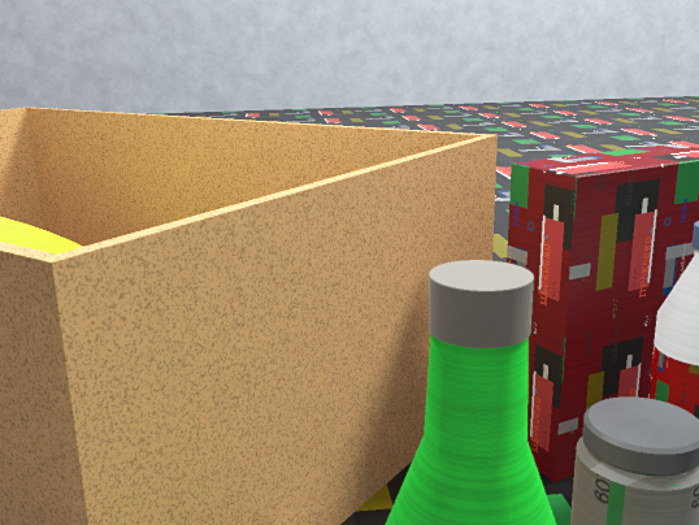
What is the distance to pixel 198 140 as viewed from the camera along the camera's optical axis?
0.774 m

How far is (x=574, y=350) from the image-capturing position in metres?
0.511

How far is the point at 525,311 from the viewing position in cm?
22.1

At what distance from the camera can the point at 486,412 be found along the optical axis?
0.224m

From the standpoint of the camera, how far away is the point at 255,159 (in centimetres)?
73.8

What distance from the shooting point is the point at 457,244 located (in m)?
0.576

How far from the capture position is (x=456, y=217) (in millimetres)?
567

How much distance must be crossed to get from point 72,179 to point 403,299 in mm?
540

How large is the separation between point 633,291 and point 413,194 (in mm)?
162

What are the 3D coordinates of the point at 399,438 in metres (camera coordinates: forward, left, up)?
(0.544, -0.035, -0.123)

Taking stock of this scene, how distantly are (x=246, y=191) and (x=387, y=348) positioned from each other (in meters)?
0.302

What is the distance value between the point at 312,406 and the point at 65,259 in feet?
0.639

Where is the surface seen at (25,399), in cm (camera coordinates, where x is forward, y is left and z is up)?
(32.4, 13.6, -5.7)

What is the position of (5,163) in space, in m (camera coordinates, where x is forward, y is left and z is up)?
(0.907, 0.400, 0.116)

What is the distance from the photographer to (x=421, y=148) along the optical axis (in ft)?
2.085

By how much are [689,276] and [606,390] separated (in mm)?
115

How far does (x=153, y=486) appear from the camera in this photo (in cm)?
34.9
